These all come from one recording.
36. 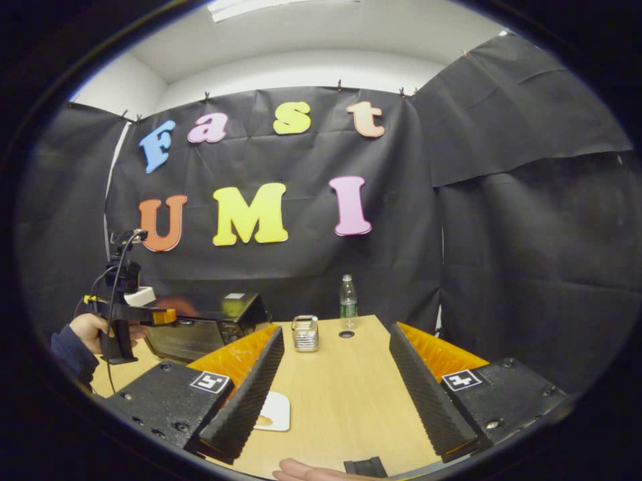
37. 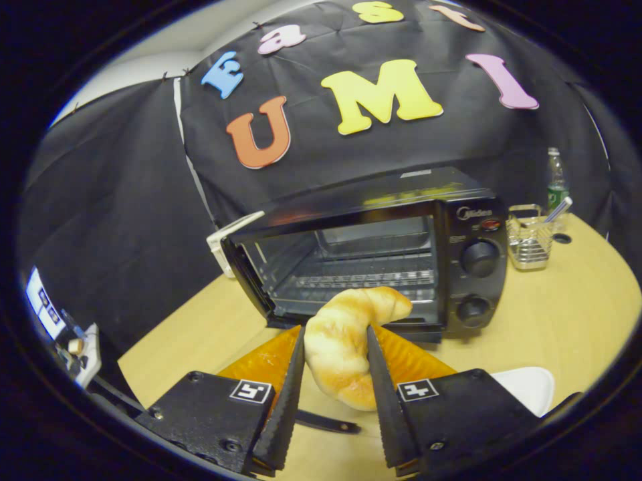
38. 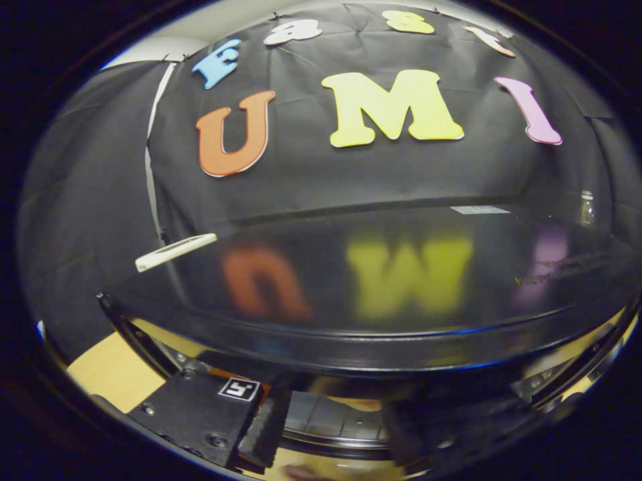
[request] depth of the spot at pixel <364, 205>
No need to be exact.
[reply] 52 cm
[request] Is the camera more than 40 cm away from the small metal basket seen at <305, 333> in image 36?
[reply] yes
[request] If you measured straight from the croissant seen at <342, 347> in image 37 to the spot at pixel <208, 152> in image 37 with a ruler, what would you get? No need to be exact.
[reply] 111 cm
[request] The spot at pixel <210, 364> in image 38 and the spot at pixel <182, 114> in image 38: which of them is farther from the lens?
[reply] the spot at pixel <182, 114> in image 38
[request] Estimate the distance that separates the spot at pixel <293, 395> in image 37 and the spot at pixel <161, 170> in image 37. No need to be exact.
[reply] 116 cm
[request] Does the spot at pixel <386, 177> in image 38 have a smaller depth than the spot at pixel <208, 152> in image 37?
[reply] yes
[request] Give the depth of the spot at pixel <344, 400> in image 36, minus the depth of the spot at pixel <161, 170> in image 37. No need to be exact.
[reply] -46 cm
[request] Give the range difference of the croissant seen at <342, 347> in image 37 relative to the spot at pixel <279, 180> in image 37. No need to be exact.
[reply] -69 cm
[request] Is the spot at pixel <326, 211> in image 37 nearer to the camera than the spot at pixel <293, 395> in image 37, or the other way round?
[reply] the spot at pixel <293, 395> in image 37
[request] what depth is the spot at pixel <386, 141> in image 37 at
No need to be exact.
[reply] 59 cm
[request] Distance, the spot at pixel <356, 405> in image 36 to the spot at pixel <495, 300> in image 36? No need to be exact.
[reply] 65 cm
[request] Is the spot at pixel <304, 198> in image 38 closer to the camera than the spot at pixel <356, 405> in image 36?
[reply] no
